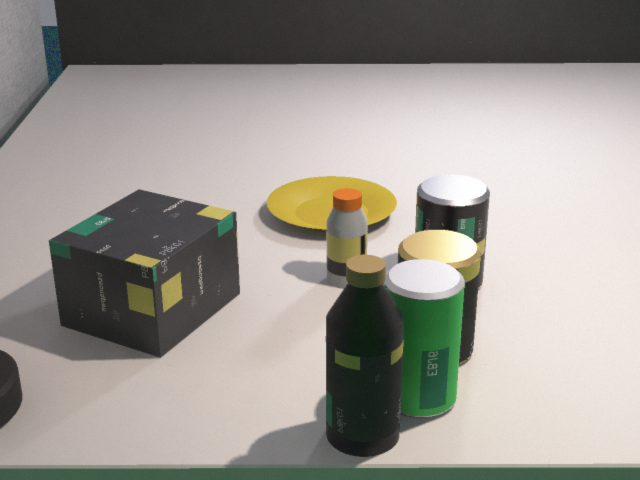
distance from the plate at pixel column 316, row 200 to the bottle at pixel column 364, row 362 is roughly fifty centimetres
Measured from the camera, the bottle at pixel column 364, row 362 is seventy-four centimetres away.
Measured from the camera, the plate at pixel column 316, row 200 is one hundred twenty-three centimetres away.
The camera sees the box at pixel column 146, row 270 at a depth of eighty-eight centimetres.
